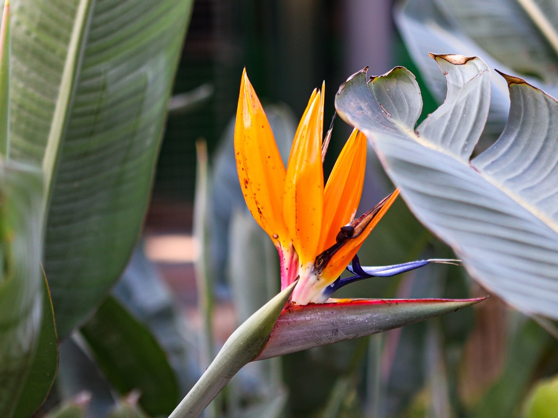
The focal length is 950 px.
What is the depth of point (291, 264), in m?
0.635
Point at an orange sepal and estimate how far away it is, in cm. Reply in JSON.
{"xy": [259, 165], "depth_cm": 61.8}
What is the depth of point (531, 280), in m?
0.747
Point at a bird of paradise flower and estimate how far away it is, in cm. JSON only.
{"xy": [309, 200], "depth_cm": 61.2}
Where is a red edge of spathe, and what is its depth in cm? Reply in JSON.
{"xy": [379, 302], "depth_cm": 59.2}
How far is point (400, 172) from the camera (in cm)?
67.5
